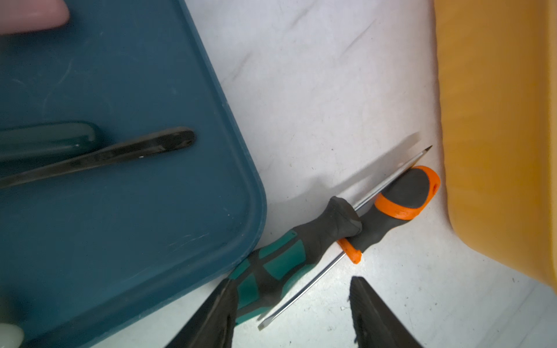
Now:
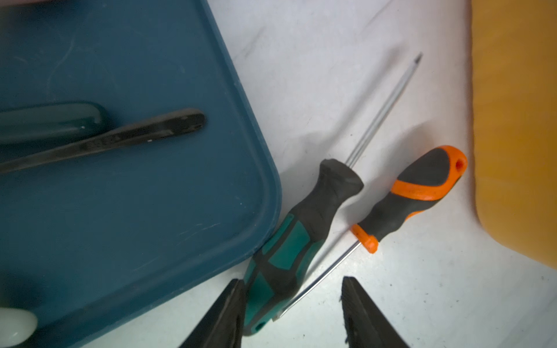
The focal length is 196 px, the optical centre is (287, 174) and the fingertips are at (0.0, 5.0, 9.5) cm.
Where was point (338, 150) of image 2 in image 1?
[320, 164]
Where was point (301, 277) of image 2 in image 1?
[286, 290]
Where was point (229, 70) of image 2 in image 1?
[217, 93]
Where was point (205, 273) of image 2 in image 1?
[194, 282]
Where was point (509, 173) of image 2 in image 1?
[473, 183]
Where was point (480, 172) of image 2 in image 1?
[450, 182]
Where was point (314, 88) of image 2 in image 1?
[297, 108]
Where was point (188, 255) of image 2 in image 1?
[176, 265]
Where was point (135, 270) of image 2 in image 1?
[124, 281]
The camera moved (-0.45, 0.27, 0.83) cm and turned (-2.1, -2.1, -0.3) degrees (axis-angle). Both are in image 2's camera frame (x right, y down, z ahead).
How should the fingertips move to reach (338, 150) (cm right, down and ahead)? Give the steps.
Match in image 1: (320, 164)
Lens distortion: small
With the camera's turn undone = (320, 164) rotated by (2.1, 2.1, 0.3) degrees = (328, 157)
Shift in x = 328 - 338 = -10 px
Pixels from centre = 328 - 287 = 41 px
Depth = (focal length * move right - pixels from centre * move ahead) / shift = (196 * (-0.45) - 41 * 0.83) / (-10) = (-88.2 - 34.03) / (-10) = -122.23 / (-10) = 12.2 cm
Right of the camera = (x - centre x) * depth / focal length = (338 - 287) * 12.2 / 196 = 3.2 cm
Down from the camera = (y - centre y) * depth / focal length = (150 - 174) * 12.2 / 196 = -1.5 cm
Offset = (right, down, depth) - fingertips = (3.2, -1.5, 12.2) - (0.0, 5.0, 9.5) = (3.2, -6.5, 2.7) cm
Between the fingers? no
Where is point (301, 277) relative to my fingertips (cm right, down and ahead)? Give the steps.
Match in image 1: (286, 290)
Lens distortion: small
With the camera's turn undone = (286, 290) rotated by (2.1, 2.1, 0.3) degrees = (293, 281)
Shift in x = 293 - 301 = -8 px, too small to triangulate
Estimated depth ≈ 9.7 cm
Right of the camera ≈ 0.7 cm
Down from the camera ≈ 4.7 cm
Offset = (right, down, depth) - fingertips = (0.7, 4.7, 9.7) - (0.0, 5.0, 9.5) = (0.7, -0.3, 0.2) cm
Between the fingers? yes
